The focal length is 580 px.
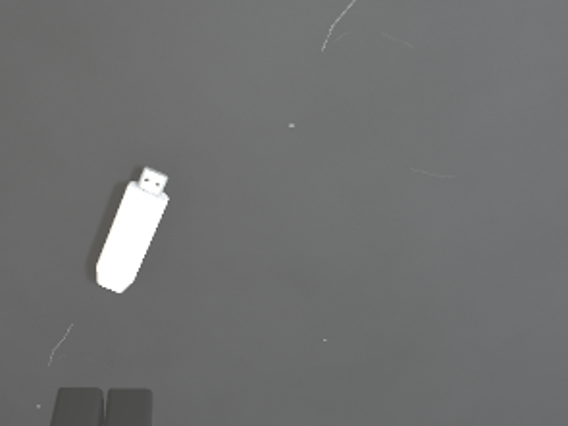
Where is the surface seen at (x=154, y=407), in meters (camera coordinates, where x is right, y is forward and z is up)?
(-0.051, 0.222, -0.077)

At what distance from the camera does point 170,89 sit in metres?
0.174

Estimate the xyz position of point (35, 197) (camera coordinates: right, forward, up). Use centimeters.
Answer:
(-8.5, 18.6, 0.5)

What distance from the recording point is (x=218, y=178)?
186mm

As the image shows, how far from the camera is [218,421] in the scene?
225 mm

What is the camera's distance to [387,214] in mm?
193

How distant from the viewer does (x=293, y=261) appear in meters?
0.198

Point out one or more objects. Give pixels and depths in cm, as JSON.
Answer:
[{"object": "plug", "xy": [131, 230], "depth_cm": 18.4}]

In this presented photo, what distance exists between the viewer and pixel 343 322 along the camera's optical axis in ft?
0.684

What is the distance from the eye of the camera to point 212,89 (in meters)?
0.174

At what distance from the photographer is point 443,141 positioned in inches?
7.25
